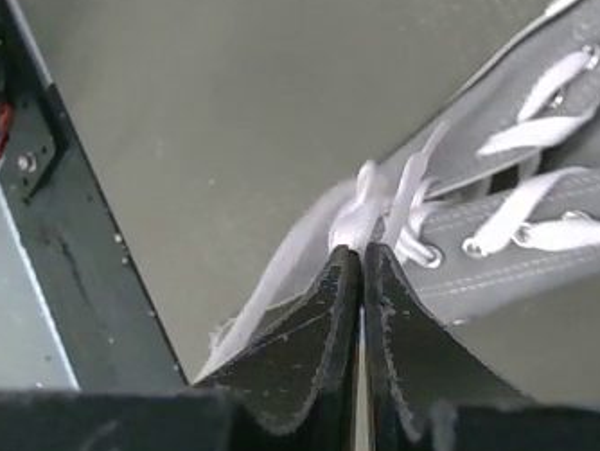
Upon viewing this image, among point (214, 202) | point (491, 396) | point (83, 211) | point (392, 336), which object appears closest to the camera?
point (491, 396)

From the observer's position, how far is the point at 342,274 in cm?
12.6

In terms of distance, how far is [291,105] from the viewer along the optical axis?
345 mm

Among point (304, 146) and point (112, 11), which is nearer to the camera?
point (304, 146)

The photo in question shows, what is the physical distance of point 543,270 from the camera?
0.212 metres

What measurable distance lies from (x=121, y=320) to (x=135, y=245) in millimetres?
55

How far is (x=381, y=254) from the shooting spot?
0.138m

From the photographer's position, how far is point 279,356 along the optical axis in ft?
0.299

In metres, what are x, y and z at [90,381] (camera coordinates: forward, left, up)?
(0.523, 0.145, -0.108)

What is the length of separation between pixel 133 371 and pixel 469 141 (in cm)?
32.2

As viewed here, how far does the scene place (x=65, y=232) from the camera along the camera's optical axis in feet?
1.708

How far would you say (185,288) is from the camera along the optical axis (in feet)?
1.421

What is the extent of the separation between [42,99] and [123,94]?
96 millimetres

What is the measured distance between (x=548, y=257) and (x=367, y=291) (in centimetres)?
11.0

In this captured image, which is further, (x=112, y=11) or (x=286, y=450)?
(x=112, y=11)

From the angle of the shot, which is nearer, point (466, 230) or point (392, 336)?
point (392, 336)

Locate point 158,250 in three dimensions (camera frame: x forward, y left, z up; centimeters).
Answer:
(44.8, 8.5, -1.5)

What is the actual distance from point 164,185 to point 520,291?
264 mm

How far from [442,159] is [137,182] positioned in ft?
0.864

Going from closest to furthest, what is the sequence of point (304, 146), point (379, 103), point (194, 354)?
1. point (379, 103)
2. point (304, 146)
3. point (194, 354)

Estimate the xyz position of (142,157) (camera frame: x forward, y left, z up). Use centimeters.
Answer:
(44.5, 9.6, 4.3)

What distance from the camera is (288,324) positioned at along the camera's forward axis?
10.2 centimetres

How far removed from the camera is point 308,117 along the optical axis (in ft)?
1.112
